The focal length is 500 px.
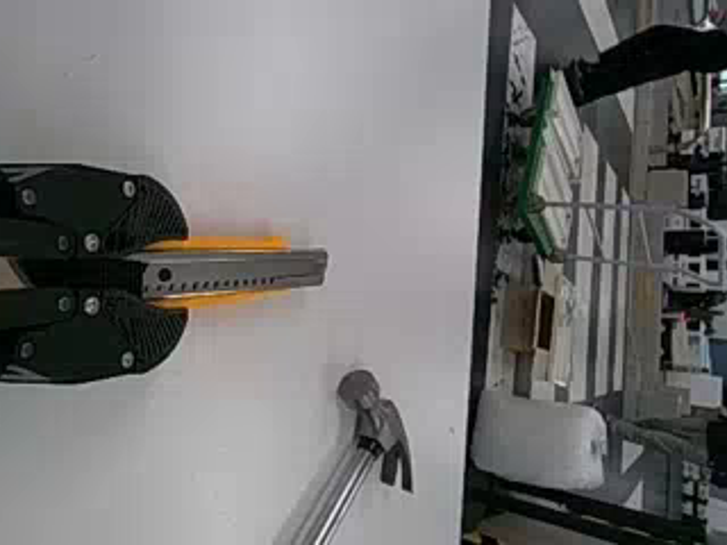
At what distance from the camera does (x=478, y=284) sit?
239.0 centimetres

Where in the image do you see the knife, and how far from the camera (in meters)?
[239,271], 0.225 meters

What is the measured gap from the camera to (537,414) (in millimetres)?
2215

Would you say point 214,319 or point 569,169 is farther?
point 569,169

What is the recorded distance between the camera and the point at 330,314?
0.315m

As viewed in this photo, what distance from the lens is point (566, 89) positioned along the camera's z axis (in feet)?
9.280

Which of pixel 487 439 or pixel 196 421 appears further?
pixel 487 439

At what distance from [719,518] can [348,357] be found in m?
13.757

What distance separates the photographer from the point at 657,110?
6507 millimetres

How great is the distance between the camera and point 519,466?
215.6cm

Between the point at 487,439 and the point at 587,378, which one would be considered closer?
the point at 487,439

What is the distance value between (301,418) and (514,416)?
7.064 feet

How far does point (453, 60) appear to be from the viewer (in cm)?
45.1

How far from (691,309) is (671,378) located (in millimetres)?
1290

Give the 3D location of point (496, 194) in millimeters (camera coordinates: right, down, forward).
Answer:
(674, -401, 2549)

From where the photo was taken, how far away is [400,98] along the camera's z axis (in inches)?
15.01

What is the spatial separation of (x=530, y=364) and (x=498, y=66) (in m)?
1.648

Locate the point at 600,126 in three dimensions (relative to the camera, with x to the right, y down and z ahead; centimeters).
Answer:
(217.3, -134.8, 459.5)
